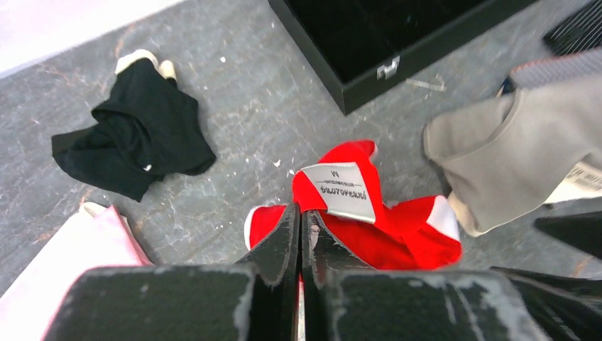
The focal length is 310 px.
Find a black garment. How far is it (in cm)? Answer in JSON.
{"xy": [145, 143], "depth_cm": 43.5}
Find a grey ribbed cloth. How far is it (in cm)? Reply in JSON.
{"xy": [507, 145], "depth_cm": 33.7}
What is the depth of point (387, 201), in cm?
40.0
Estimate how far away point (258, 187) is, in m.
0.436
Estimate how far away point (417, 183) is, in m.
0.399
